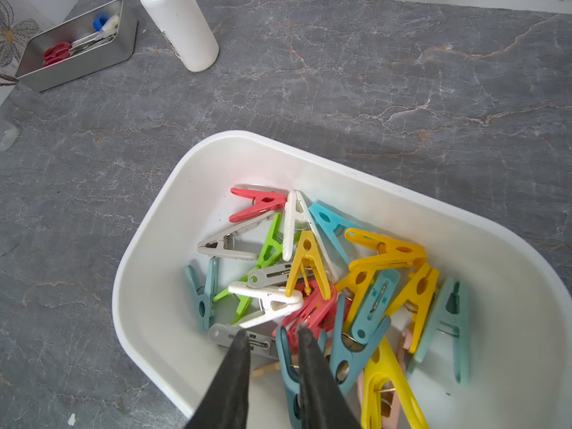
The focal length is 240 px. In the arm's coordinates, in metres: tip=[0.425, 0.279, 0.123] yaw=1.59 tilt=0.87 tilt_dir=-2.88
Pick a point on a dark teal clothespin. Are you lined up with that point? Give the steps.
Dark teal clothespin: pixel (284, 353)
Spot straight below the gripper: (300, 332)
Gap right in the picture ≈ -0.012 m
Gap up in the picture ≈ -0.013 m
Picture right, in the arm's axes = (cos(yaw), sin(yaw)) = (cos(1.59), sin(1.59)) = (-0.019, 1.000)
Picture up, in the arm's axes = (-sin(yaw), cos(yaw)) = (-1.000, -0.019)
Move = gap right × picture right + gap up × picture up = -0.012 × (-0.019, 1.000) + (-0.013) × (-1.000, -0.019) = (0.013, -0.012) m
New position = tip + move = (0.425, 0.279) + (0.013, -0.012) = (0.438, 0.267) m
Distance to move = √(0.013² + (-0.012)²) = 0.018 m
Lined up (within 0.02 m)? 0.018 < 0.02, so yes
